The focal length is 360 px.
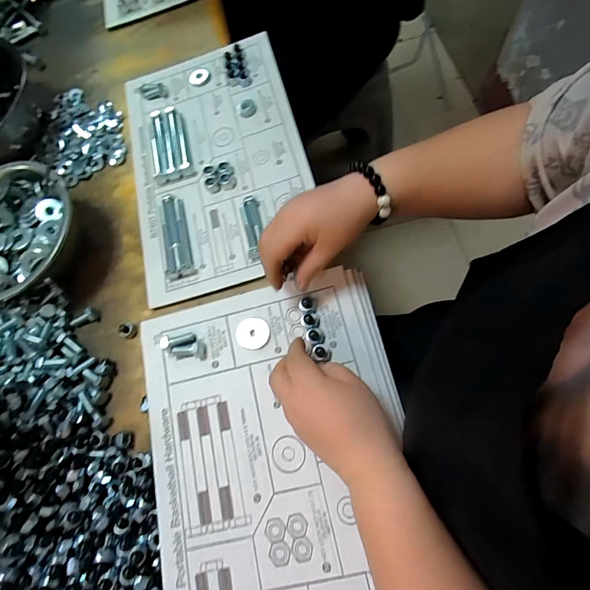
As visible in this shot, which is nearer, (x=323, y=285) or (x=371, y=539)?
(x=371, y=539)

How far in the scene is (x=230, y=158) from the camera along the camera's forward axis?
47.3cm

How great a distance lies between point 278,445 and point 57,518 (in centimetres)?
22.2

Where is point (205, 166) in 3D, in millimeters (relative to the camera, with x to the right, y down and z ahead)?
(-122, -170, 481)

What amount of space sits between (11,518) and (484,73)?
5.423ft

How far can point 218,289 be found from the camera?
0.407m

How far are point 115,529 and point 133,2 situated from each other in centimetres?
77.9

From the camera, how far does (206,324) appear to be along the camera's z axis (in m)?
0.369

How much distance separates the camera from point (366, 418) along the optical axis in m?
0.256

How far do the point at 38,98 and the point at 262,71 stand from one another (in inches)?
14.99

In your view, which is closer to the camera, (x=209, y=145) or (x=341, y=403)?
(x=341, y=403)

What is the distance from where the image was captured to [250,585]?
28.3 centimetres

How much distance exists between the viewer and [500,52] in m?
1.254

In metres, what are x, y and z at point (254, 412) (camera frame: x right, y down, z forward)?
(-0.040, 0.113, 0.335)

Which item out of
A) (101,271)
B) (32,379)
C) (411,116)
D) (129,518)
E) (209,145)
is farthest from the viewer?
(411,116)

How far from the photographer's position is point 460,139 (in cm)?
32.0

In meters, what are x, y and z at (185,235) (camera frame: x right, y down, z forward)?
(-0.135, -0.071, 0.435)

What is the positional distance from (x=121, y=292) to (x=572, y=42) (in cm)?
121.7

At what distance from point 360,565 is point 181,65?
66.1cm

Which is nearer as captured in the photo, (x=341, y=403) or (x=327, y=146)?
(x=341, y=403)

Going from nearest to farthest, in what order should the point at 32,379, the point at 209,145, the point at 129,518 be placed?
the point at 129,518 < the point at 32,379 < the point at 209,145

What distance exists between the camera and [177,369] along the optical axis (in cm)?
35.7

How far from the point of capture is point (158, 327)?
37.4cm
